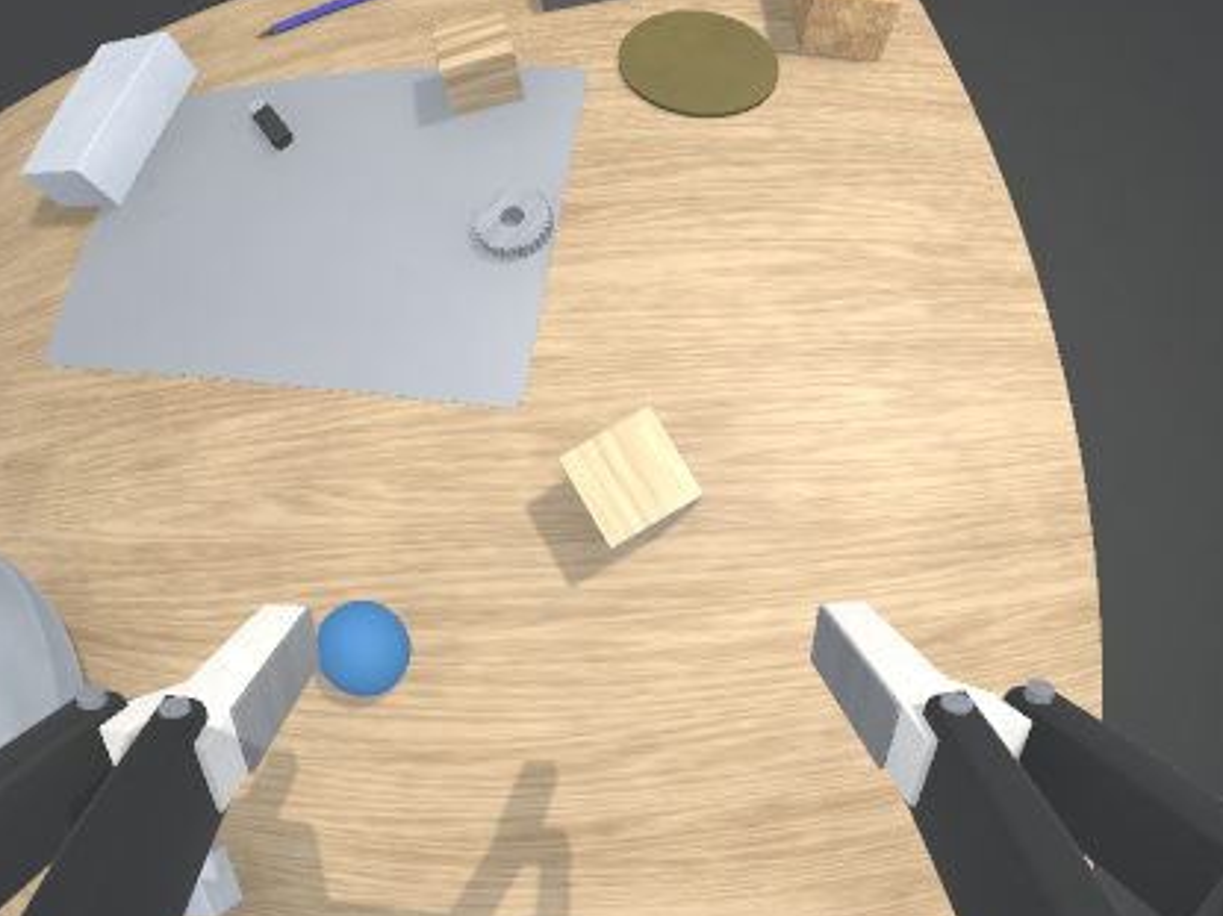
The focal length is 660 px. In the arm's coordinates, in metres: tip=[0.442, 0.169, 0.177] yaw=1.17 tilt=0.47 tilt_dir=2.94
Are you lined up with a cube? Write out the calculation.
Cube: at (632, 481)
Going straight down, the gripper lands at: (603, 617)
Offset right in the image ~ 0.013 m
Offset up in the image ~ 0.050 m
Image right, in the arm's axes = (cos(yaw), sin(yaw)) = (cos(1.17), sin(1.17)) = (0.390, 0.921)
Image up, in the arm's axes = (-sin(yaw), cos(yaw)) = (-0.921, 0.390)
Move = offset right * image right + offset up * image up = 0.013 * (0.390, 0.921) + 0.050 * (-0.921, 0.390) = (-0.041, 0.031) m
Goal = tip + move = (0.442, 0.169) + (-0.041, 0.031) = (0.401, 0.200) m
Distance to move = sqrt((-0.041)**2 + 0.031**2) = 0.051 m
Lined up (within 0.02 m)? 0.051 >= 0.02, so no
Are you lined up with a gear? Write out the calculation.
Gear: at (520, 234)
Going straight down, the gripper lands at: (603, 617)
Offset right in the image ~ -0.036 m
Offset up in the image ~ 0.174 m
Image right, in the arm's axes = (cos(yaw), sin(yaw)) = (cos(1.17), sin(1.17)) = (0.390, 0.921)
Image up, in the arm's axes = (-sin(yaw), cos(yaw)) = (-0.921, 0.390)
Move = offset right * image right + offset up * image up = -0.036 * (0.390, 0.921) + 0.174 * (-0.921, 0.390) = (-0.174, 0.035) m
Goal = tip + move = (0.442, 0.169) + (-0.174, 0.035) = (0.268, 0.204) m
Distance to move = sqrt((-0.174)**2 + 0.035**2) = 0.177 m
Lined up (within 0.02 m)? 0.177 >= 0.02, so no
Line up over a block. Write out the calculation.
Block: at (213, 888)
Going straight down, the gripper lands at: (603, 617)
Offset right in the image ~ -0.183 m
Offset up in the image ~ -0.137 m
Image right, in the arm's axes = (cos(yaw), sin(yaw)) = (cos(1.17), sin(1.17)) = (0.390, 0.921)
Image up, in the arm's axes = (-sin(yaw), cos(yaw)) = (-0.921, 0.390)
Move = offset right * image right + offset up * image up = -0.183 * (0.390, 0.921) + (-0.137) * (-0.921, 0.390) = (0.055, -0.222) m
Goal = tip + move = (0.442, 0.169) + (0.055, -0.222) = (0.497, -0.053) m
Distance to move = sqrt(0.055**2 + (-0.222)**2) = 0.229 m
Already lined up (within 0.02 m)? 0.229 >= 0.02, so no
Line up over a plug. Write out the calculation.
Plug: at (272, 125)
Going straight down, the gripper lands at: (603, 617)
Offset right in the image ~ -0.190 m
Offset up in the image ~ 0.274 m
Image right, in the arm's axes = (cos(yaw), sin(yaw)) = (cos(1.17), sin(1.17)) = (0.390, 0.921)
Image up, in the arm's axes = (-sin(yaw), cos(yaw)) = (-0.921, 0.390)
Move = offset right * image right + offset up * image up = -0.190 * (0.390, 0.921) + 0.274 * (-0.921, 0.390) = (-0.326, -0.068) m
Goal = tip + move = (0.442, 0.169) + (-0.326, -0.068) = (0.116, 0.101) m
Distance to move = sqrt((-0.326)**2 + (-0.068)**2) = 0.333 m
Already lined up (within 0.02 m)? 0.333 >= 0.02, so no
